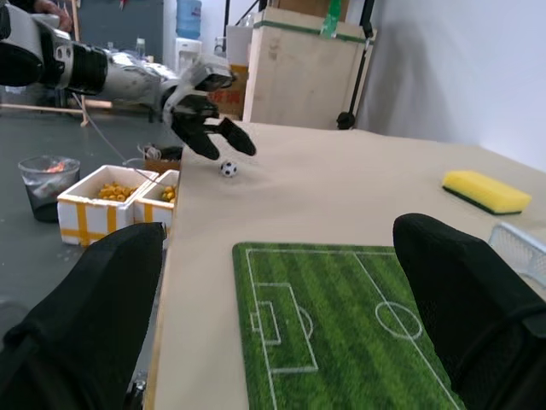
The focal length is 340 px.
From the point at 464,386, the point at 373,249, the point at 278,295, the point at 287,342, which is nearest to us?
the point at 464,386

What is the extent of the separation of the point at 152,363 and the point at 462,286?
17.7 centimetres

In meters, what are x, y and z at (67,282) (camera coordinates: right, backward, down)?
(-0.039, -0.065, 0.015)

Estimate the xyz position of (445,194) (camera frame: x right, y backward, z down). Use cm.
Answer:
(27.9, -52.2, -1.4)

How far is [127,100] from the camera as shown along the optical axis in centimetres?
44.5

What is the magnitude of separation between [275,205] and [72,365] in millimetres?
350

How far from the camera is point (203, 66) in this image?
0.405m

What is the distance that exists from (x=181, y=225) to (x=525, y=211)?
507 mm

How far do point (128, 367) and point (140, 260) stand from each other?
0.080 ft

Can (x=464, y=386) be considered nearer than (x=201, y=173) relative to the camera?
Yes

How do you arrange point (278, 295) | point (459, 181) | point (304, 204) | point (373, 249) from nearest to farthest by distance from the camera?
1. point (278, 295)
2. point (373, 249)
3. point (304, 204)
4. point (459, 181)

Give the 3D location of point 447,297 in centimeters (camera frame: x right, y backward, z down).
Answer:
(4.1, -7.5, 2.1)

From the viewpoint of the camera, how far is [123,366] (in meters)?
0.068

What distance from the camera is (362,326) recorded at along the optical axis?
23.5 cm

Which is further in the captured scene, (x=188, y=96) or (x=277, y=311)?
(x=188, y=96)

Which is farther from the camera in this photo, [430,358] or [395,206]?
[395,206]

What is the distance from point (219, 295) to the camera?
24.5 cm

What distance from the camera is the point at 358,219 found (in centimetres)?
39.6

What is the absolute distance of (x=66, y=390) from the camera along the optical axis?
5.5 cm

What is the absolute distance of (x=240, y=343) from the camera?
209 mm

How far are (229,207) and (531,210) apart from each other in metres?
0.468

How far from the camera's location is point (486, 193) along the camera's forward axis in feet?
1.570
